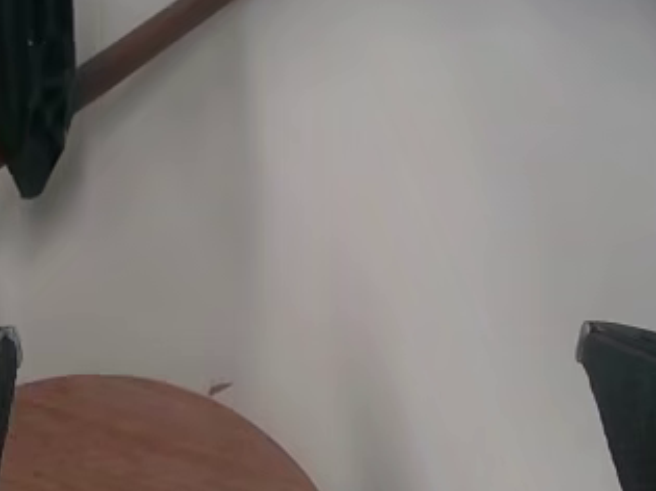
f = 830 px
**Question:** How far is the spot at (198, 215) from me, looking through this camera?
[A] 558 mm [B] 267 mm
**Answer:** [B]

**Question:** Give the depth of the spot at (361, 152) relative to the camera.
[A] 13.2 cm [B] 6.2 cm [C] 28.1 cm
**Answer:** [C]

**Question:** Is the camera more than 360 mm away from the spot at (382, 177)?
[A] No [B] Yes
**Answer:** [A]

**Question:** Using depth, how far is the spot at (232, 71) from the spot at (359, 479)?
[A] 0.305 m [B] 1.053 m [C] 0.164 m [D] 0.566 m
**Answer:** [C]

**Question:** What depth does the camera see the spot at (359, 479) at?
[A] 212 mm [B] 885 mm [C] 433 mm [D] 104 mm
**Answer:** [A]

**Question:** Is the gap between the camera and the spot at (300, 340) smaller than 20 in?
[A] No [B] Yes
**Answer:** [B]

